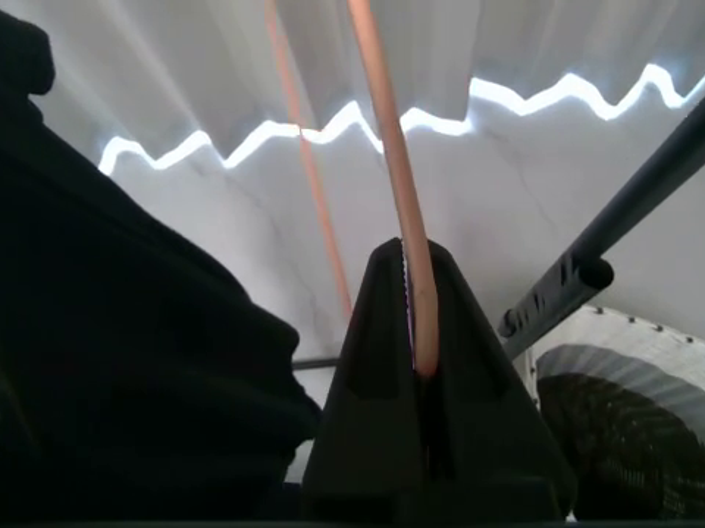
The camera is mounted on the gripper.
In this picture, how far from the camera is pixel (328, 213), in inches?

It's 47.0 inches away.

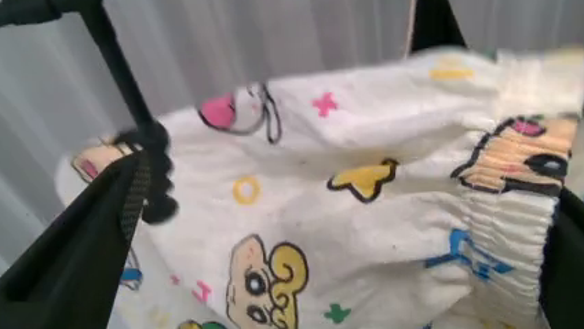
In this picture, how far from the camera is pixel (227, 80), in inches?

It's 47.9 inches away.

